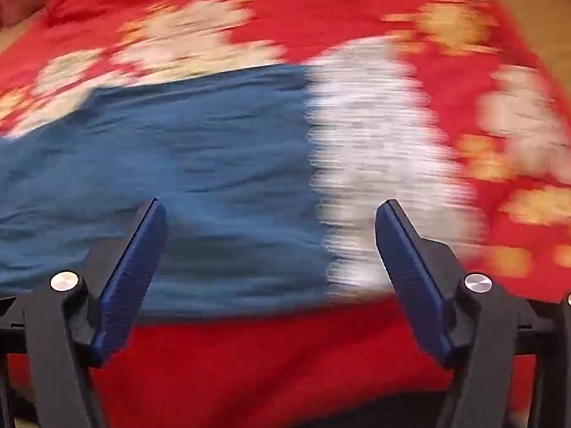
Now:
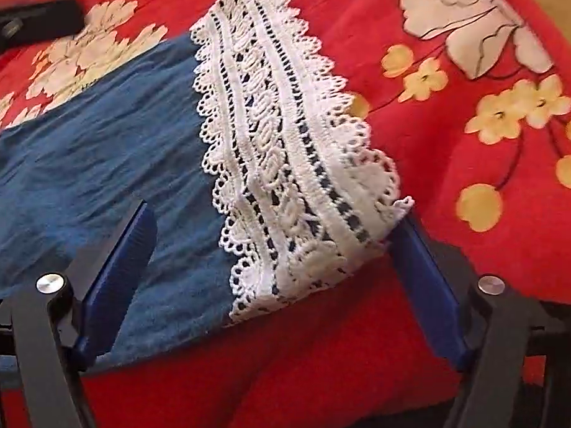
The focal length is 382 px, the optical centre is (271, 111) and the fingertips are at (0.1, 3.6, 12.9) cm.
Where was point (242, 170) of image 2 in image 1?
[347, 196]
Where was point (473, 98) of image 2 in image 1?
[519, 190]
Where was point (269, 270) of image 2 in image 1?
[365, 270]
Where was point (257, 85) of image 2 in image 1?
[371, 134]
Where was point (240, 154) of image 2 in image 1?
[347, 184]
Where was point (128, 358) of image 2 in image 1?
[223, 312]
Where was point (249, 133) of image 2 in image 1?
[357, 169]
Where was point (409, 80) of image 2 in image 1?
[477, 163]
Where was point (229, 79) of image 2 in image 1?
[348, 120]
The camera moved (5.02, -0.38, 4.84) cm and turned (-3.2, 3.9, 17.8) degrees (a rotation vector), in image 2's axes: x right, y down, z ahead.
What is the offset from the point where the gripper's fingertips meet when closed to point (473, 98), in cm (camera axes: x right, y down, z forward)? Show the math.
In image 1: (519, 190)
Lens distortion: too large to triangulate
Estimated depth ≈ 13.8 cm
Right of the camera ≈ 8.2 cm
Down from the camera ≈ -0.5 cm
From the fingertips = (right, down, depth) - fingertips = (8.2, -0.5, 13.8) - (0.1, 3.6, 12.9) = (8.1, -4.1, 0.9) cm
Between the fingers? no
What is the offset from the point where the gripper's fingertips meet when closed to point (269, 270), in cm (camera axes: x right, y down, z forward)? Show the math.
In image 1: (365, 270)
Lens distortion: too large to triangulate
Estimated depth ≈ 11.6 cm
Right of the camera ≈ -0.1 cm
Down from the camera ≈ 5.1 cm
From the fingertips = (right, down, depth) - fingertips = (-0.1, 5.1, 11.6) - (0.1, 3.6, 12.9) = (-0.2, 1.5, -1.3) cm
Between the fingers? maybe
